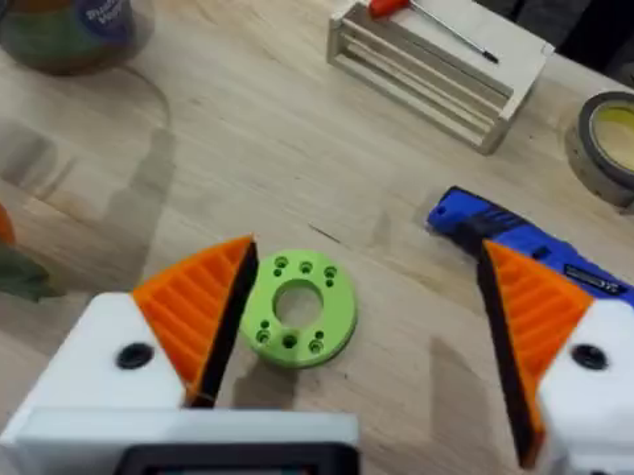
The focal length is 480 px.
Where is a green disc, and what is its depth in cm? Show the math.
Location: (293, 347)
Edge pixels: (282, 364), (322, 255)
Apparent span = √((322 − 282)² + (364 − 255)²) = 116 px
Actual span ≈ 8.6 cm
Distance from the camera = focal length × actual span / apparent span = 480 × 8.6 / 116 = 35.6 cm
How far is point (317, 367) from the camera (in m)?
0.36
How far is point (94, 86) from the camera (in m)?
0.43
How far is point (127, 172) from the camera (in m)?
0.40
